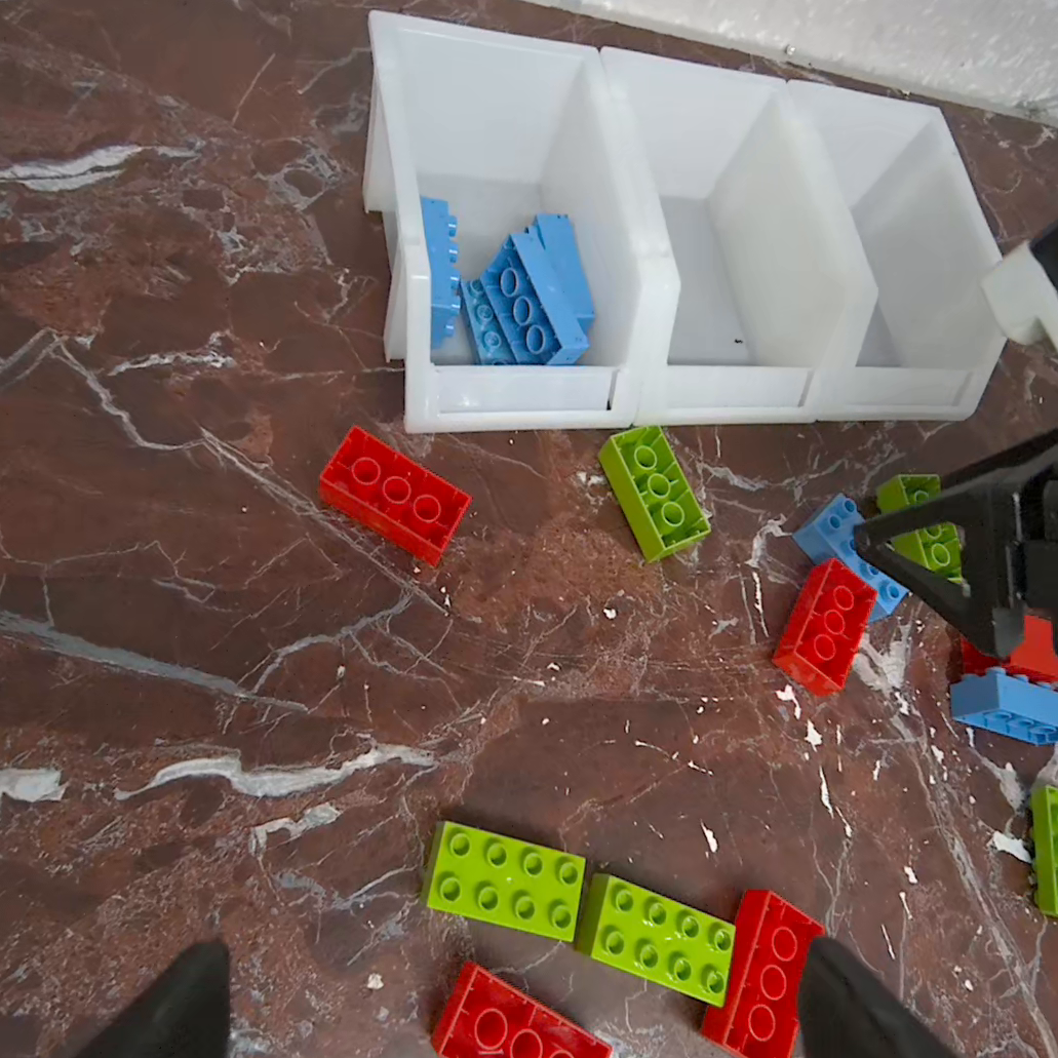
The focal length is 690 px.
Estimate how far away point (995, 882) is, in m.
0.375
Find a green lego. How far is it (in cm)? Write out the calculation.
Pixel: (643, 935)
Edges: (581, 909), (729, 967)
Span in pixels = √((729 − 581)² + (967 − 909)²) = 159 px
Actual span ≈ 6.9 cm
Distance = focal length × actual span / span in pixels = 690 × 6.9 / 159 = 29.9 cm
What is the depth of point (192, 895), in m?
0.270
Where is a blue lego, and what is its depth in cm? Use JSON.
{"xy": [1000, 704], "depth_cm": 37.2}
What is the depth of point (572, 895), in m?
0.291
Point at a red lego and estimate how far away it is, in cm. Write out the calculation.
Pixel: (390, 495)
Edges: (332, 458), (454, 532)
Span in pixels = √((454 − 332)² + (532 − 458)²) = 143 px
Actual span ≈ 6.5 cm
Distance = focal length × actual span / span in pixels = 690 × 6.5 / 143 = 31.4 cm
